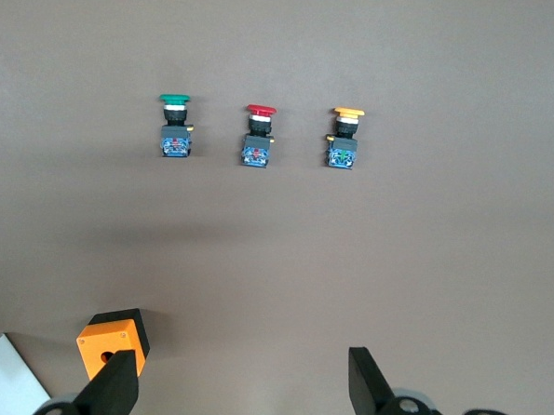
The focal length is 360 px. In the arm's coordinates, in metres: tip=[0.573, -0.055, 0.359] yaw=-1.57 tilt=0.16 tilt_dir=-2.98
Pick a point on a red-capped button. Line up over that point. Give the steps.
Red-capped button: pixel (257, 110)
Going straight down, the gripper lands at: (249, 197)
Error right in the image ≈ 0.013 m
Error up in the image ≈ 0.117 m
Image right, in the arm's axes = (cos(yaw), sin(yaw)) = (cos(-1.57), sin(-1.57)) = (0.001, -1.000)
Image up, in the arm's axes = (-sin(yaw), cos(yaw)) = (1.000, 0.001)
Move = error right × image right + error up × image up = 0.013 × (0.001, -1.000) + 0.117 × (1.000, 0.001) = (0.117, -0.013) m
New position = tip + move = (0.573, -0.055) + (0.117, -0.013) = (0.690, -0.068) m
Distance to move = √(0.117² + (-0.013)²) = 0.118 m
Lined up to begin with (within 0.02 m)? 0.118 ≥ 0.02, so no
